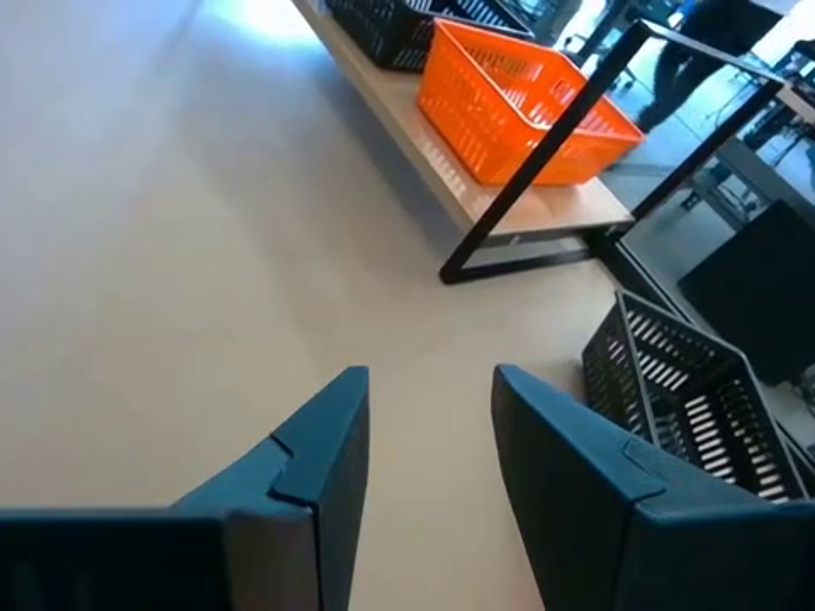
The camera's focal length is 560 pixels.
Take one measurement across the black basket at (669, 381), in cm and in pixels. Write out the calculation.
True size ≈ 12.2 cm
Edge pixels: (591, 341), (781, 442)
Size in the image = √((781 - 591)² + (442 - 341)²) = 215 px
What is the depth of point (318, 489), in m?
0.061
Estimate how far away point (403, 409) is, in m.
0.275
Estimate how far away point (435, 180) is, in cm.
34.0
